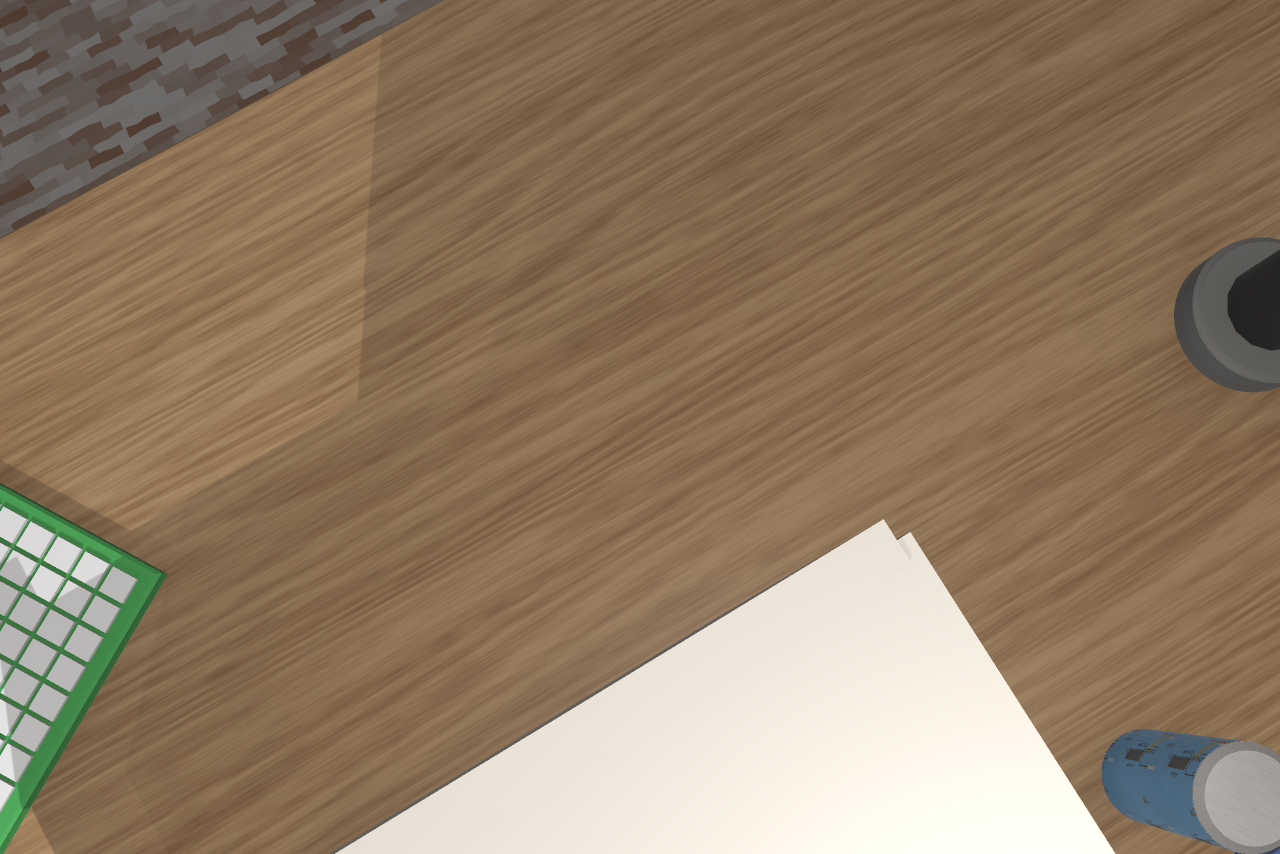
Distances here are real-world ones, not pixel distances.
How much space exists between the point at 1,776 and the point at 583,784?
0.61m

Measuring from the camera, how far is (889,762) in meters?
0.27

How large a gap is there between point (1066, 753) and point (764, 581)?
0.20m

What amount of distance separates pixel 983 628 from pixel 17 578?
1.871 ft

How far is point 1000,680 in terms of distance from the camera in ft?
0.89

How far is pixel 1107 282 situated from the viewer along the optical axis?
2.667 ft

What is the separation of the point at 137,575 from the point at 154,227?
0.721 feet

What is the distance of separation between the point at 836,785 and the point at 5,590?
64.2cm

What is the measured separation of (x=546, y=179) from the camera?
824 millimetres

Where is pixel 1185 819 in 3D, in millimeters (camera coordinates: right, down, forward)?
(272, 195, 646)

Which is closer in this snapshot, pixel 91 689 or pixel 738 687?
pixel 738 687

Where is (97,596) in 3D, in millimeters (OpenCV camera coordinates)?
(-317, 99, 758)

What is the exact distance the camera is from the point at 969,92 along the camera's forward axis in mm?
836

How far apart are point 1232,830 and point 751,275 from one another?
40.6cm

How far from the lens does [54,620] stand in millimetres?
756

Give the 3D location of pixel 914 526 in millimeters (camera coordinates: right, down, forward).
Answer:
(166, 60, 785)

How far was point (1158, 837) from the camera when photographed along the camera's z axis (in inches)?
29.63

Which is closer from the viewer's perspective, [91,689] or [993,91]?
[91,689]

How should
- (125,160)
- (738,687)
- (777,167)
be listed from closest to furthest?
(738,687) < (777,167) < (125,160)

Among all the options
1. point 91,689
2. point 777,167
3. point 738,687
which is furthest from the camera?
point 777,167

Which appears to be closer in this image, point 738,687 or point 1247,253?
point 738,687

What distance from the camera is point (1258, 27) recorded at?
0.84m

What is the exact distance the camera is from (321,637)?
0.77 meters
